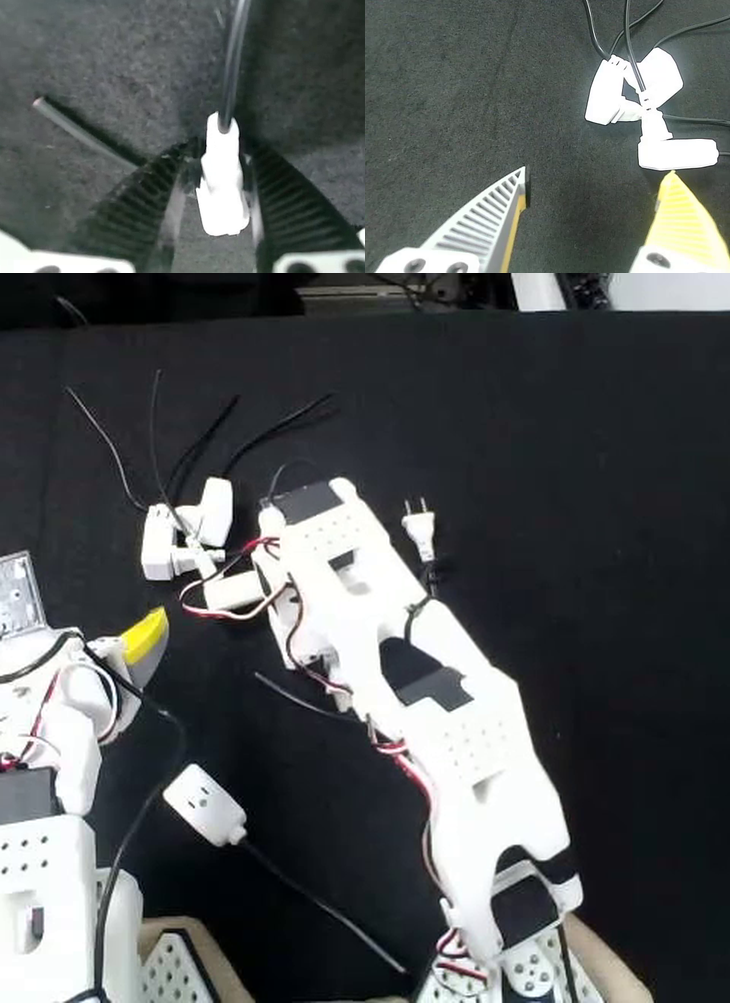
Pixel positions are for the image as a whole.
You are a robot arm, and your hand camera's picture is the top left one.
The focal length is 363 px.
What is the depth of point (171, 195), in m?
0.099
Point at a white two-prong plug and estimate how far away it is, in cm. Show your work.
Location: (222, 189)
Edge pixels: (201, 176), (242, 171)
Size in pixels = √((242 − 201)² + (176 − 171)²) = 41 px
Physical size ≈ 1.4 cm
Depth = focal length × physical size ÷ size in pixels = 363 × 1.4 ÷ 41 = 12.4 cm
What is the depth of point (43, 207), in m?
0.147
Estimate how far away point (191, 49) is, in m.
0.093
